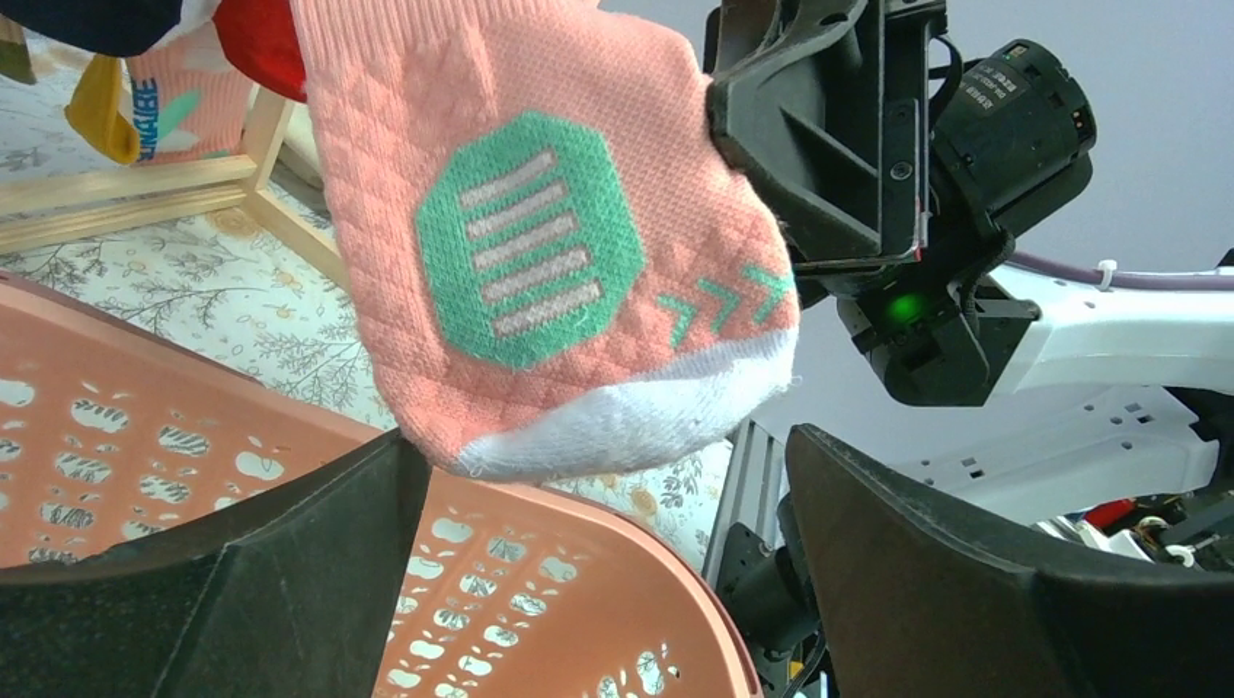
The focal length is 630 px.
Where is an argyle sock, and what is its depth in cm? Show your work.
Pixel: (563, 250)
Edges: (344, 257), (746, 181)
Size in the image = sqrt((746 - 344)**2 + (257 - 181)**2) = 409 px
True size ~ 8.1 cm
Distance from the camera = focal length * true size / size in the image = 630 * 8.1 / 409 = 12.5 cm
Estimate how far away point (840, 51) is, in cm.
18.3
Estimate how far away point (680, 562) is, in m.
0.23
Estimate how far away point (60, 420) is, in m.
0.18
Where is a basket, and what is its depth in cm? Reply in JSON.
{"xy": [555, 607], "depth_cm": 24.7}
